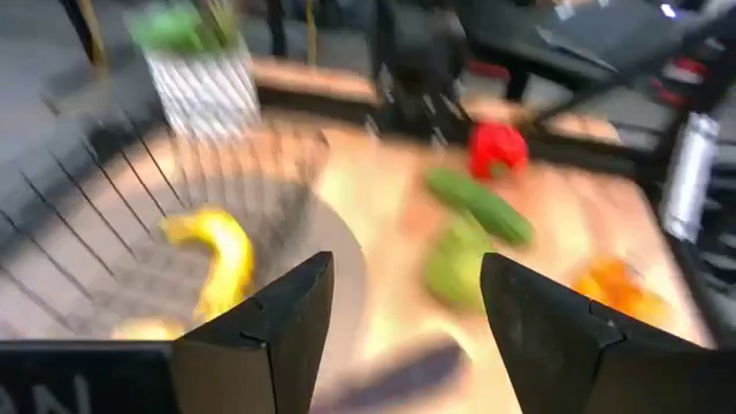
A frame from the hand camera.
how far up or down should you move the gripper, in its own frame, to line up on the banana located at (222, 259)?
down by 11.6 cm
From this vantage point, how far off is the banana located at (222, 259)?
36.8 cm
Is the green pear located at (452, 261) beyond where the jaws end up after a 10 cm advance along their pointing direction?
yep
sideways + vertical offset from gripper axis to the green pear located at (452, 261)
right by 6.6 cm and down by 11.1 cm
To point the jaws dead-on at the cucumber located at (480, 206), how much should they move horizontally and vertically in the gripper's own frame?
right by 12.0 cm and down by 9.4 cm
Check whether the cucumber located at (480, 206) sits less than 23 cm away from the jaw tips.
nope
